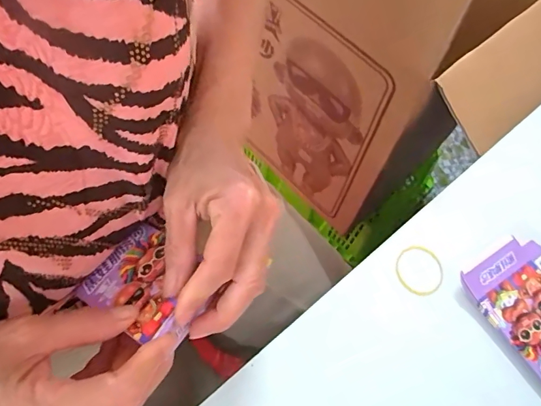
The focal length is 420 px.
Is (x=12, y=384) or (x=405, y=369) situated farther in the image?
(x=405, y=369)

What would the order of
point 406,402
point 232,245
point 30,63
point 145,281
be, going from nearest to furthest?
point 30,63 < point 232,245 < point 145,281 < point 406,402

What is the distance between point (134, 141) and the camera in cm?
22.8

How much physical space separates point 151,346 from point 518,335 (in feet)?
0.95

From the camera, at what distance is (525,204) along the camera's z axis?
36.21 inches

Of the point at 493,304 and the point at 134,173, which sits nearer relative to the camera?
the point at 134,173

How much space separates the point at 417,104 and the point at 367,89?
83 millimetres

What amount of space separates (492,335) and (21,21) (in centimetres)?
38.1

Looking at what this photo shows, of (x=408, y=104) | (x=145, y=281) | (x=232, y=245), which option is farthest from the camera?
(x=408, y=104)

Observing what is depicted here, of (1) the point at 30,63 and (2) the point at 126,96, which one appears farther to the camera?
(2) the point at 126,96

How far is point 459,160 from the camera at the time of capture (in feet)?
3.93

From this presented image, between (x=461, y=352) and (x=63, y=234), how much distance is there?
1.021ft

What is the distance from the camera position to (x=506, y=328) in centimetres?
34.3

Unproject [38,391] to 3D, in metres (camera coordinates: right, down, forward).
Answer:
(-0.109, 0.089, 0.196)

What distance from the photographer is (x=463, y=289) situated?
0.36 meters

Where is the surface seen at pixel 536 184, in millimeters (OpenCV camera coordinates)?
(568, -39, 899)

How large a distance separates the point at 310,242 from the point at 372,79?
228 millimetres

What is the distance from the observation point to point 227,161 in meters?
0.26

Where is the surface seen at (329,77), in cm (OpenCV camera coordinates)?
(8.6, -18.2, 61.3)

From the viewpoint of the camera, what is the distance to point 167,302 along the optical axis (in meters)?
0.25

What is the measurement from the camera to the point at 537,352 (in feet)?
1.10

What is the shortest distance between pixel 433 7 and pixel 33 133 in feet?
1.26

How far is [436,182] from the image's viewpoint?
46.43 inches
